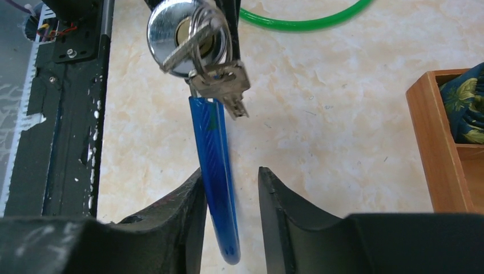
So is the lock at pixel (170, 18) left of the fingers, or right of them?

left

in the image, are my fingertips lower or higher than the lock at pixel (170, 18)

The fingertips are lower in the image.

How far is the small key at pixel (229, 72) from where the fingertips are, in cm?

About 8.5 cm from the small key at pixel (229, 72).

